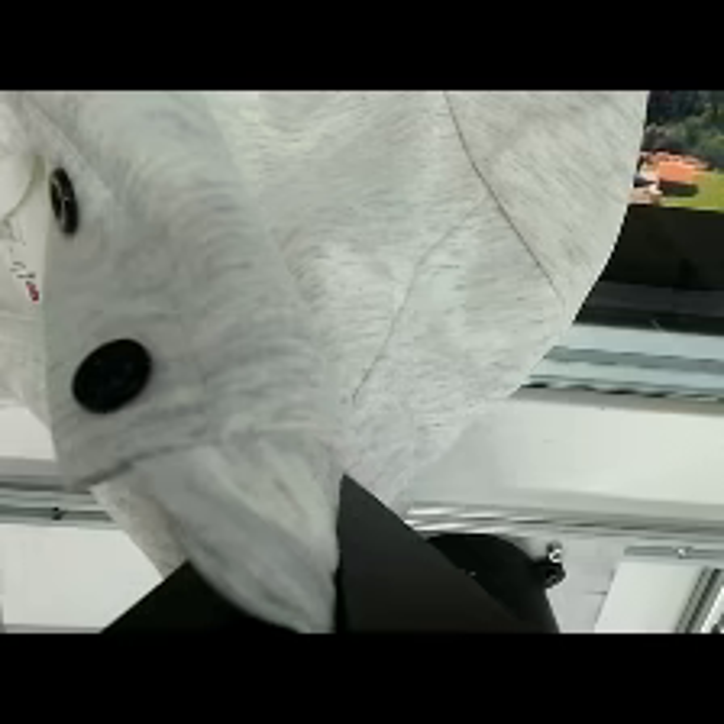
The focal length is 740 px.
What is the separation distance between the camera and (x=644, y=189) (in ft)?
1.246

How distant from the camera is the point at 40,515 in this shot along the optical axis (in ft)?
1.593

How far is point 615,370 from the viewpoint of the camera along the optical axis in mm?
435

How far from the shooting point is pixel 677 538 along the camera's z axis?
0.501 m

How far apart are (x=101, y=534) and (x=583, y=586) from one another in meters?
0.336

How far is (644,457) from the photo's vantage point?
46.8cm

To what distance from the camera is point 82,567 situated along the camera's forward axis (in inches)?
20.15

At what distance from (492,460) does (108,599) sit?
0.939 feet

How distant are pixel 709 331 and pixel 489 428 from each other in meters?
0.134

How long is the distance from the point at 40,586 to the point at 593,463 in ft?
1.257

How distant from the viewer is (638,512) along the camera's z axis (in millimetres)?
492

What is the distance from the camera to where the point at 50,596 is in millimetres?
526

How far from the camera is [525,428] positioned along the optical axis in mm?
455

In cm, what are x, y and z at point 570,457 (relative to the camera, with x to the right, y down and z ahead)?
(16.2, 3.5, 46.7)

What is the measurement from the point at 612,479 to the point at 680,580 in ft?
0.378

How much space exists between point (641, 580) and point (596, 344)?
0.668 ft

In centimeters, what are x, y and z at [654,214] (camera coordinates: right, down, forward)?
(17.7, -9.7, 38.7)

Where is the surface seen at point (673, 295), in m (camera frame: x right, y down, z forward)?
(0.200, -0.059, 0.412)
